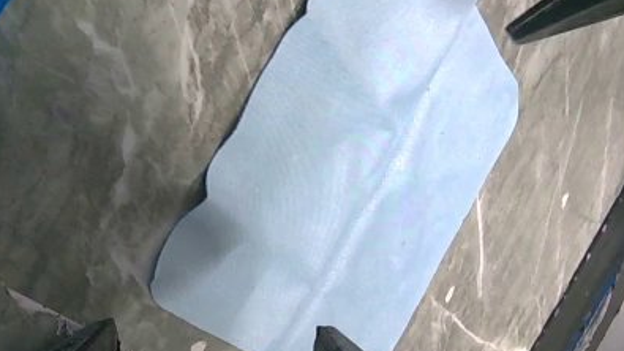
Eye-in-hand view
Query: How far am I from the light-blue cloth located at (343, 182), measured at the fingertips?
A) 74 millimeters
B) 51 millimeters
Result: A
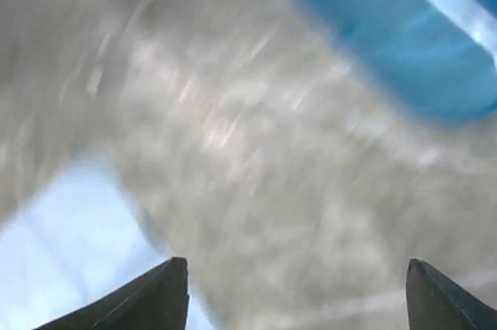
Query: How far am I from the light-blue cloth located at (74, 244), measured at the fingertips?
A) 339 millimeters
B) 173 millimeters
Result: B
